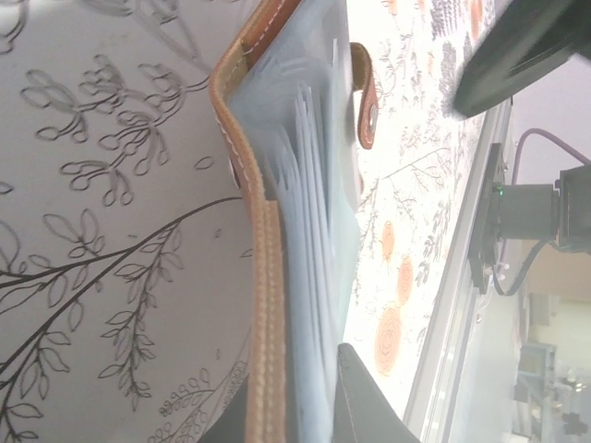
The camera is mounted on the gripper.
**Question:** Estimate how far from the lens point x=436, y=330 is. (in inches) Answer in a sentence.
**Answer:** Point x=436, y=330 lies at roughly 12.1 in from the camera.

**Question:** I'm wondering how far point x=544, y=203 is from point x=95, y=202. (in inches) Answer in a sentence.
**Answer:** The Euclidean distance from point x=95, y=202 to point x=544, y=203 measures 17.4 in.

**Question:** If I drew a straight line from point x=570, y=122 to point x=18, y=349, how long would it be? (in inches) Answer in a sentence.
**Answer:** Point x=18, y=349 lies at a distance from point x=570, y=122 of about 31.3 in.

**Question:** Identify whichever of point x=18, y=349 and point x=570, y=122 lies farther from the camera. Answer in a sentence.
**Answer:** Comparing point x=18, y=349 with point x=570, y=122, the object at greater depth is point x=570, y=122.

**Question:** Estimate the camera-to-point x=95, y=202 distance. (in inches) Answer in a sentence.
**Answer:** Point x=95, y=202 lies at roughly 3.3 in from the camera.

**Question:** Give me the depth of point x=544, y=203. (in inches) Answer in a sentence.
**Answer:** Point x=544, y=203 has a depth from the camera of 16.0 in.

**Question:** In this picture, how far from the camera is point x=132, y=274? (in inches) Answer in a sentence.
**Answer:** Point x=132, y=274 is at a depth of 3.6 in.

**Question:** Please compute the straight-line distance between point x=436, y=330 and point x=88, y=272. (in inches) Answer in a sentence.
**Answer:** Going straight from point x=436, y=330 to point x=88, y=272 covers 11.0 in.

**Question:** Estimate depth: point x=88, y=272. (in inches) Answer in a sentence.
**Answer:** Along the camera's viewing axis, point x=88, y=272 is 3.2 in out.

